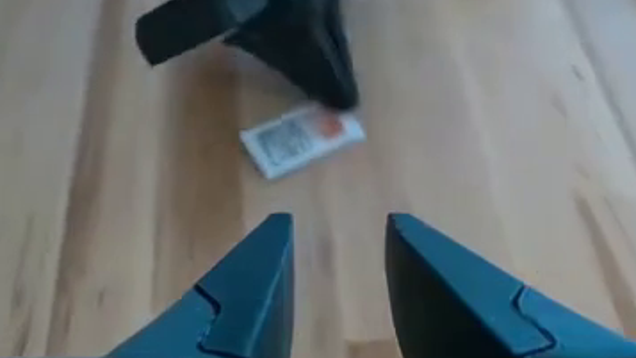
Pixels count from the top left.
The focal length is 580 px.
The distance from the camera to the white packet at pixel column 303, row 143 comes out to 0.318 m.
The distance from the camera to pixel column 503, row 154 comes out to 0.331 m.
The distance from the camera to pixel column 300, row 186 comes out to 0.305 m.
